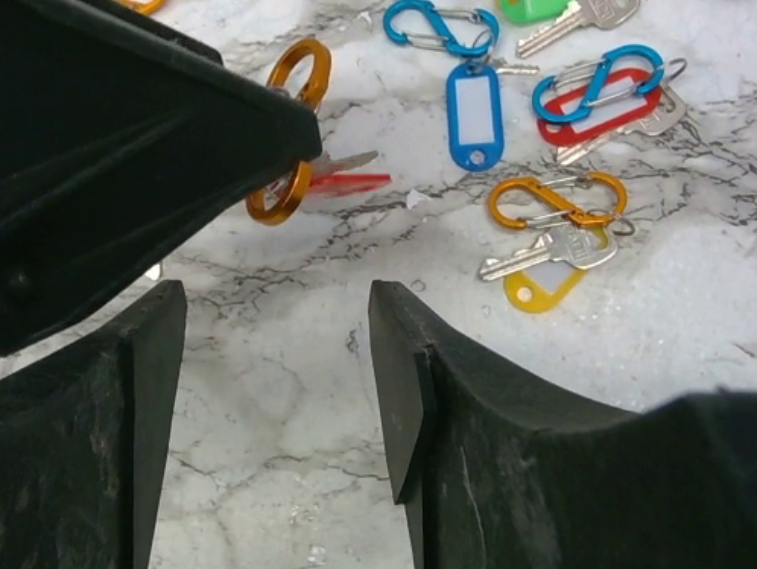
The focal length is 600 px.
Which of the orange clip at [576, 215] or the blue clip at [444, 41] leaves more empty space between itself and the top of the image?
the orange clip
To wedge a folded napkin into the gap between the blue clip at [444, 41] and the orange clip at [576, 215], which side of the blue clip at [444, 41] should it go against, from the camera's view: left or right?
right
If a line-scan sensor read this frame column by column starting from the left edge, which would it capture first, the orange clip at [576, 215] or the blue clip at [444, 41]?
the blue clip
